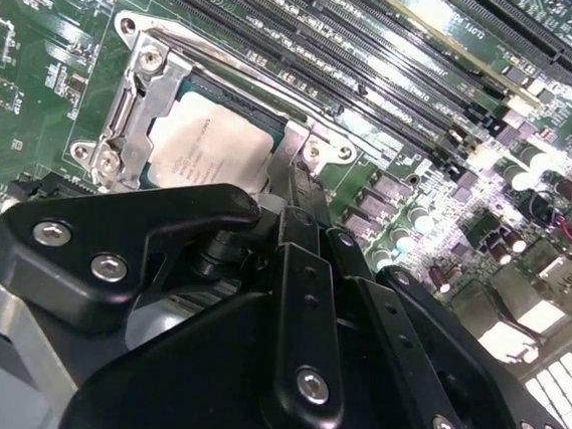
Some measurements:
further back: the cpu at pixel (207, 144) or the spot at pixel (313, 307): the cpu at pixel (207, 144)
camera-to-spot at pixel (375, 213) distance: 0.172 meters
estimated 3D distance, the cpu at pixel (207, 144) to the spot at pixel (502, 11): 0.111 meters
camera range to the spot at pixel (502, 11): 0.130 meters
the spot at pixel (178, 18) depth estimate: 0.139 meters
